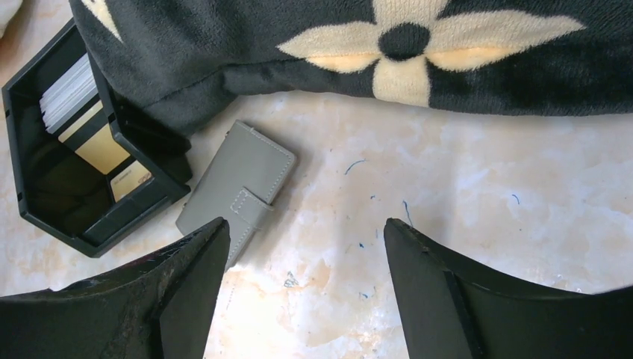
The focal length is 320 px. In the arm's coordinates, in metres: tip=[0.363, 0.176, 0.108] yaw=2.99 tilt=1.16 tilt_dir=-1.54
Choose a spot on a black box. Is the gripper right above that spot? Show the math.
Black box: pixel (66, 203)
Where the gripper would land: (358, 240)
Gap right in the picture: about -0.252 m
Gap up in the picture: about 0.034 m
Picture right, in the arm's axes = (cos(yaw), sin(yaw)) = (cos(2.99), sin(2.99)) = (-0.989, 0.151)
Picture up, in the arm's axes = (-sin(yaw), cos(yaw)) = (-0.151, -0.989)
Move = gap right * picture right + gap up * picture up = -0.252 * (-0.989, 0.151) + 0.034 * (-0.151, -0.989) = (0.244, -0.072) m
Target = tip + move = (0.363, 0.176) + (0.244, -0.072) = (0.607, 0.104) m
Length of the move = sqrt(0.244^2 + (-0.072)^2) = 0.254 m
Lined up (within 0.02 m)? 0.254 >= 0.02, so no
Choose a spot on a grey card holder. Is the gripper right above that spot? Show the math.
Grey card holder: pixel (245, 176)
Where the gripper would land: (358, 240)
Gap right in the picture: about -0.081 m
Gap up in the picture: about 0.049 m
Picture right, in the arm's axes = (cos(yaw), sin(yaw)) = (cos(2.99), sin(2.99)) = (-0.989, 0.151)
Picture up, in the arm's axes = (-sin(yaw), cos(yaw)) = (-0.151, -0.989)
Move = gap right * picture right + gap up * picture up = -0.081 * (-0.989, 0.151) + 0.049 * (-0.151, -0.989) = (0.073, -0.061) m
Target = tip + move = (0.363, 0.176) + (0.073, -0.061) = (0.436, 0.115) m
Length of the move = sqrt(0.073^2 + (-0.061)^2) = 0.095 m
Lined up (within 0.02 m)? 0.095 >= 0.02, so no
